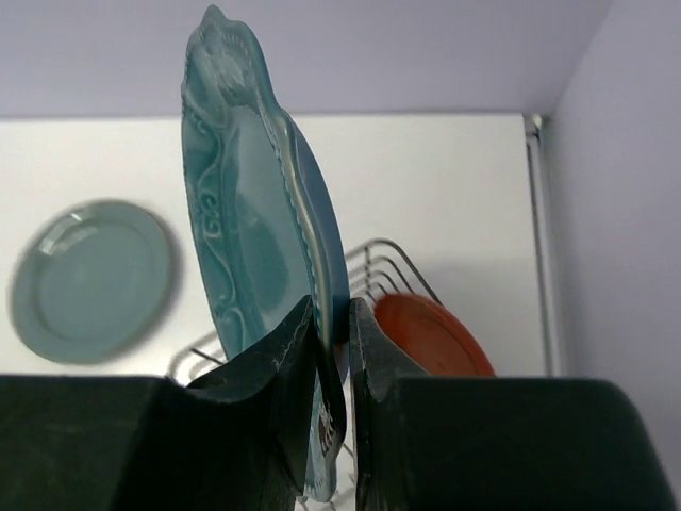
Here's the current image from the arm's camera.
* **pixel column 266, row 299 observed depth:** 23.7 centimeters.
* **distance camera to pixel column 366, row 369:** 8.2 centimeters.
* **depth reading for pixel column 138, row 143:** 62.6 centimeters.
